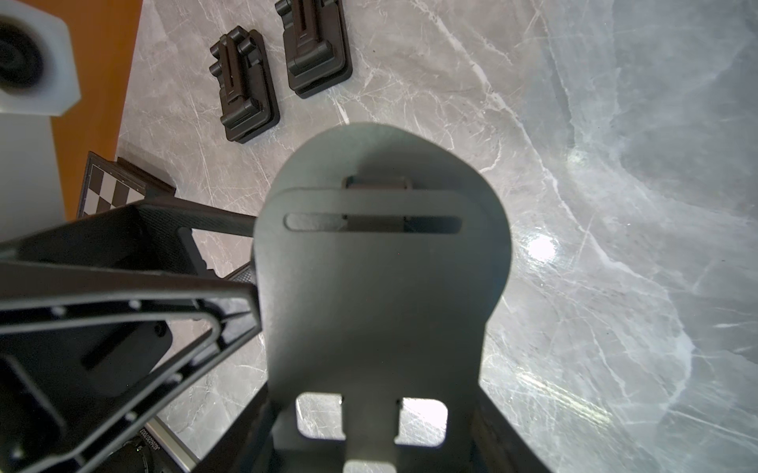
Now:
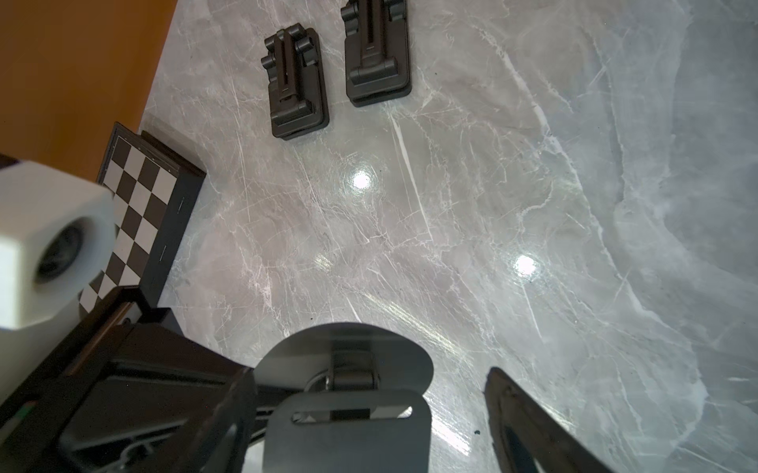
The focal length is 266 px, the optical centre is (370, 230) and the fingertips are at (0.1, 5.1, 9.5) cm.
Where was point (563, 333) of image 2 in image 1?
[530, 299]
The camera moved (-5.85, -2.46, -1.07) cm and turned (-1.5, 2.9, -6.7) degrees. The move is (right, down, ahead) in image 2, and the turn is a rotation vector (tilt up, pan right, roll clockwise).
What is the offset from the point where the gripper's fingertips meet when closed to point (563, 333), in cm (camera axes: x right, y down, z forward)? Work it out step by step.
In image 1: (530, 299)
Lens distortion: small
With the camera's turn undone = (530, 299) rotated by (1.5, -2.9, 6.7) degrees = (503, 307)
Shift in x = 503 − 563 = -60 px
Pixels from centre = 503 − 370 = 133 px
Depth = (focal length × move right − pixels from centre × move ahead) ÷ shift = (266 × (-5.85) − 133 × (-1.07)) ÷ (-60) = (-1556.1 − (-142.31)) ÷ (-60) = -1413.79 ÷ (-60) = 23.6 cm
Right of the camera ≈ 17.1 cm
Down from the camera ≈ 8.5 cm
From the fingertips = (right, down, depth) − fingertips = (17.1, 8.5, 23.6) − (0.1, 5.1, 9.5) = (17.0, 3.4, 14.1) cm
Between the fingers? no
